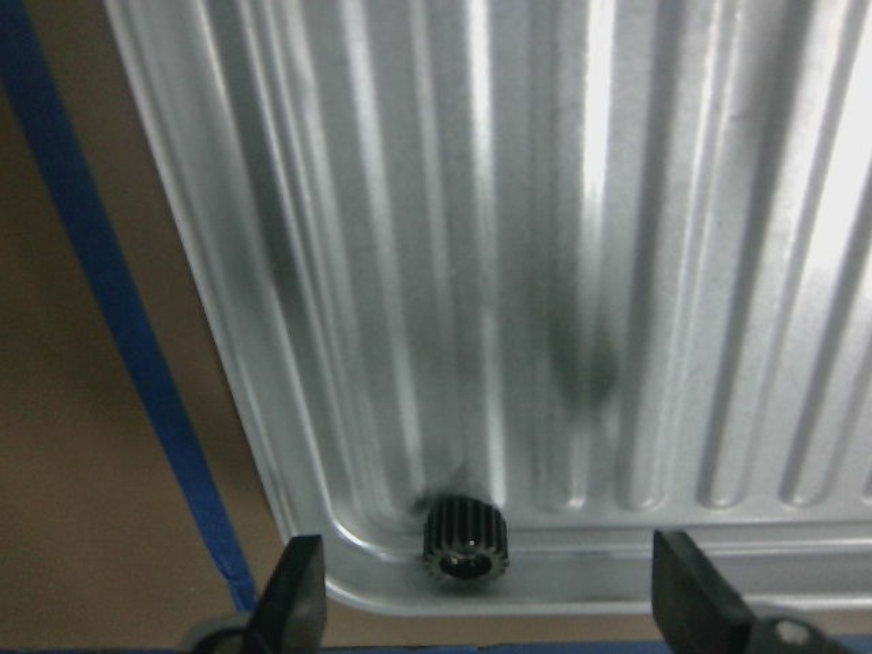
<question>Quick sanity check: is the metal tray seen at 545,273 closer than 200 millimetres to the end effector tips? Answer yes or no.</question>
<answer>yes</answer>
